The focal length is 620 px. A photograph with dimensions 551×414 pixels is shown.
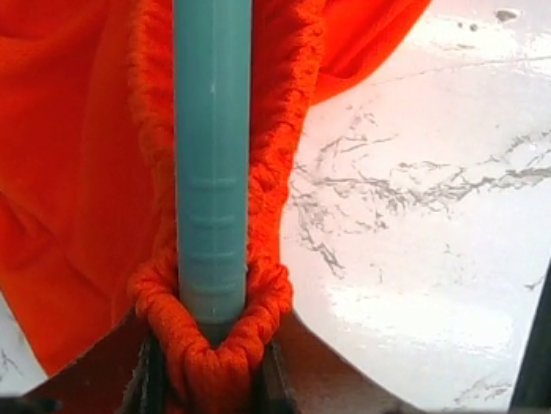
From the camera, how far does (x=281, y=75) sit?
12.6 centimetres

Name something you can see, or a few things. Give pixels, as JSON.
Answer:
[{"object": "thin teal hanger", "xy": [213, 65]}]

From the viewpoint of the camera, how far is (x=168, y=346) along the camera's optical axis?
0.098 meters

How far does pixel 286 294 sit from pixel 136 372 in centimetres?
3.5

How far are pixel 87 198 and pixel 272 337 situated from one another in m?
0.102

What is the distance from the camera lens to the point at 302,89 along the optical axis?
0.414 feet

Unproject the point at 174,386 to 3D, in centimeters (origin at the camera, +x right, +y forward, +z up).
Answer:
(-1.5, 9.2, -2.7)

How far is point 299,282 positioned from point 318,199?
39 mm

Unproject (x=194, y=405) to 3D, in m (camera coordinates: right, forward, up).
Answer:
(-0.013, 0.098, -0.032)

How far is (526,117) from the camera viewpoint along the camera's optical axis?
0.283 meters

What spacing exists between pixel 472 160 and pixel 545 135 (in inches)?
1.32

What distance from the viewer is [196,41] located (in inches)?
3.42

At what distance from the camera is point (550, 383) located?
0.299 meters

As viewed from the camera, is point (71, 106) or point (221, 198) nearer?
point (221, 198)

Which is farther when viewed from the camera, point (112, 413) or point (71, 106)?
point (71, 106)

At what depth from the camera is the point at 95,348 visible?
96 millimetres

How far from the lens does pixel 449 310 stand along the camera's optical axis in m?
0.291

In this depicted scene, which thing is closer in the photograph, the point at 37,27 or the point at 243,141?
the point at 243,141
